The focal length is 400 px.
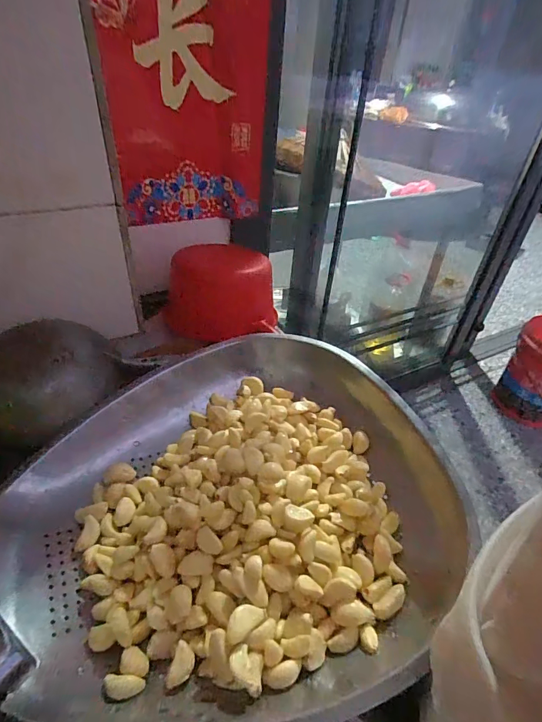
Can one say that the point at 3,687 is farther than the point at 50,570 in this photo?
No

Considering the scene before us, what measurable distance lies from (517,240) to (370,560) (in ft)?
5.728

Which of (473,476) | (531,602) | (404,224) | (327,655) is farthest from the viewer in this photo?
(404,224)

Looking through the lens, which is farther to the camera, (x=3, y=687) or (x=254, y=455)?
(x=254, y=455)

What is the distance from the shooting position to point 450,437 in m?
1.472

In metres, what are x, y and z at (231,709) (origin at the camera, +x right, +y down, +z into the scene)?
(-0.027, 0.246, 0.264)

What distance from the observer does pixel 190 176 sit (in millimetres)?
678

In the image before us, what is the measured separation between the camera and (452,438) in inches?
57.89

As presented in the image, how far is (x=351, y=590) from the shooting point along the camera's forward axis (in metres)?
0.313

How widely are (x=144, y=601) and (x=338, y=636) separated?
168 mm

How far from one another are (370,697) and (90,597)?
0.251 m

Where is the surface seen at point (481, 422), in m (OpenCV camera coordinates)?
(0.847, 0.248, 1.562)

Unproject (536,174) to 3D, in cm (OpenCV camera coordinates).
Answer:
(97.9, -68.0, 149.3)

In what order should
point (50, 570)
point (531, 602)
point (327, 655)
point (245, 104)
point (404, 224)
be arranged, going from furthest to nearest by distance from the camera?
point (404, 224) → point (245, 104) → point (50, 570) → point (327, 655) → point (531, 602)

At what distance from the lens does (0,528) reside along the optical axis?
1.188ft

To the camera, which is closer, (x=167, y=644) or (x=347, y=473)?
(x=167, y=644)

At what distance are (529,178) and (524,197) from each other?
0.067m

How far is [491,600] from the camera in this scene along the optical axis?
0.765ft

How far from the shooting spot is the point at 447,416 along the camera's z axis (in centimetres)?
156.9

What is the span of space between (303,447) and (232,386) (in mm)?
129

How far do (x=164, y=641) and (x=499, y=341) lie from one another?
2143mm

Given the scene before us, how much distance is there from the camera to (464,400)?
1.662 metres

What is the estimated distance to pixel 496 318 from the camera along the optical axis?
221.7 centimetres
